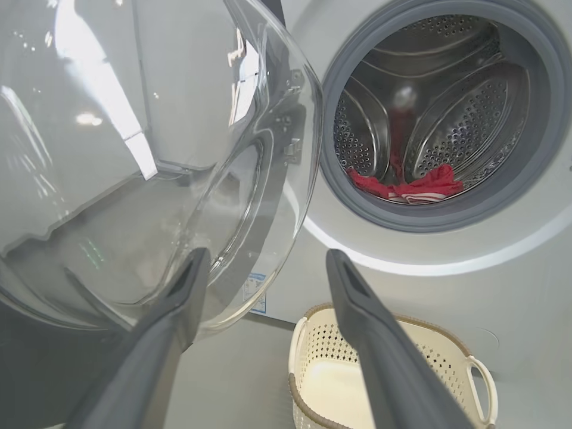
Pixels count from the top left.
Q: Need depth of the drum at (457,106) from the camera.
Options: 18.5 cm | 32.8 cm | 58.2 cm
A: 58.2 cm
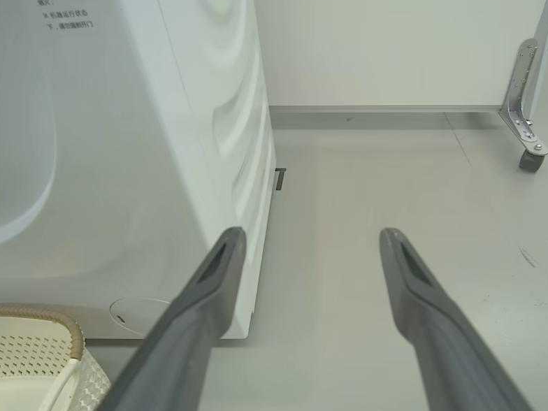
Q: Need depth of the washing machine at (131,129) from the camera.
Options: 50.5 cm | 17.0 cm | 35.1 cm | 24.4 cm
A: 24.4 cm
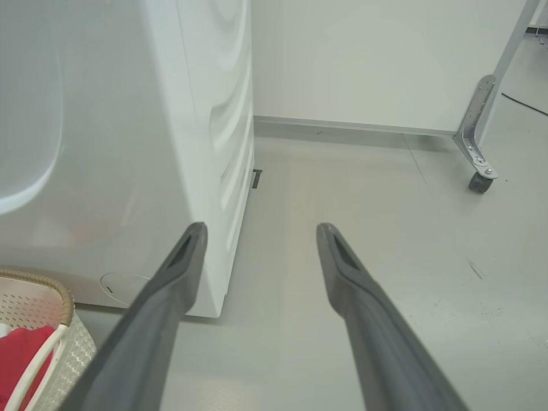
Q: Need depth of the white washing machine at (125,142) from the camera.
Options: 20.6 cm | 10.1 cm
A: 20.6 cm
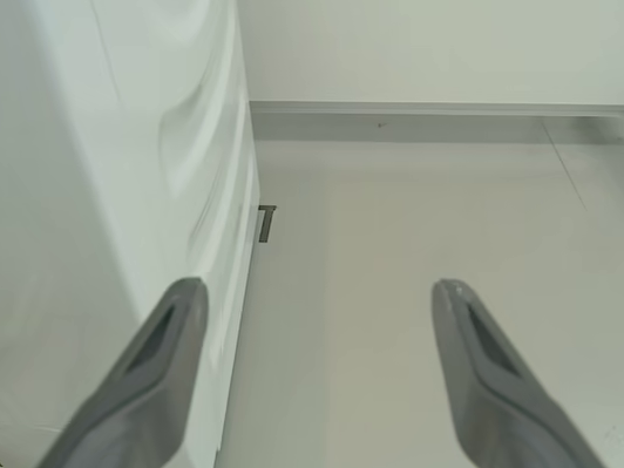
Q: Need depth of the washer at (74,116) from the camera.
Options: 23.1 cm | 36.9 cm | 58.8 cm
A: 23.1 cm
